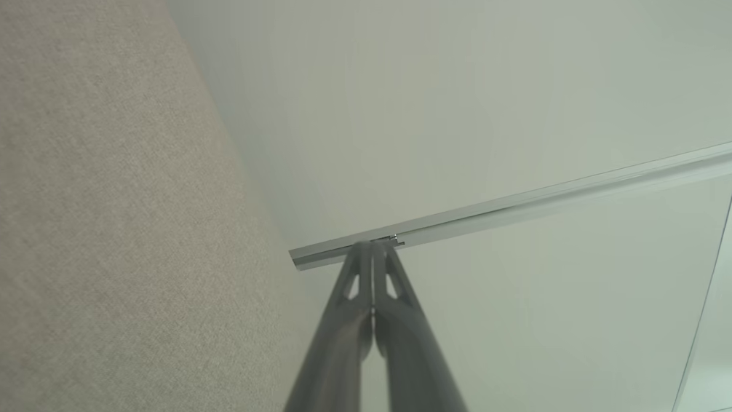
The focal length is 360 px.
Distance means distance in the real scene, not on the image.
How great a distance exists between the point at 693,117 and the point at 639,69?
0.588ft

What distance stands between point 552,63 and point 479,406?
98.2 cm

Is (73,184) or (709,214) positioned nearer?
(73,184)

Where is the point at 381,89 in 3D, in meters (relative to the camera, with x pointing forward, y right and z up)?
(0.642, 0.028, 0.204)

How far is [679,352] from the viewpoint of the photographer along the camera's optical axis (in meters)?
0.992

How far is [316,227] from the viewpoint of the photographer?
76.5 centimetres

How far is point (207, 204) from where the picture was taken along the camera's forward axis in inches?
11.39

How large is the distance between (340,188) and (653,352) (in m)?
1.056

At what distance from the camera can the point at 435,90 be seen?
647 millimetres

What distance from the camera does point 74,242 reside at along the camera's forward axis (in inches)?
6.54

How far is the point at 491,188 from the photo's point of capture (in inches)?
29.29

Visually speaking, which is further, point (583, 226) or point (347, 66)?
point (583, 226)

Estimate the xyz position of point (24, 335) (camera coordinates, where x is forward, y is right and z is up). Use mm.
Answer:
(133, -132, -50)

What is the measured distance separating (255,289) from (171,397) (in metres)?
0.131

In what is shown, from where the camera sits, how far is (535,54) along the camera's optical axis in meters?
0.627

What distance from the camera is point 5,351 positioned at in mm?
125

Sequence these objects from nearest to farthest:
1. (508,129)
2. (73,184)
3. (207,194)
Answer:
(73,184)
(207,194)
(508,129)

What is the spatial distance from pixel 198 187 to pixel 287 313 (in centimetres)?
15.5

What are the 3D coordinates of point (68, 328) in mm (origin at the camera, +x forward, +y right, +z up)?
(150, -128, -53)

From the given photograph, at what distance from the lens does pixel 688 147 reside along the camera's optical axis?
28.36 inches

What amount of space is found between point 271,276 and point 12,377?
0.232 m

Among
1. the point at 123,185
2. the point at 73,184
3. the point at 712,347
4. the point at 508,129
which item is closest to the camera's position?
the point at 73,184

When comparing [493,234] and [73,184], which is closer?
[73,184]
